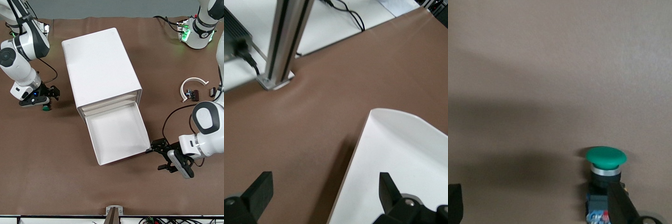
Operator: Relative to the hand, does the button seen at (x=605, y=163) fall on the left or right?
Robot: right
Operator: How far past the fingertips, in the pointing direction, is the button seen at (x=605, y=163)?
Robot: 6.1 cm
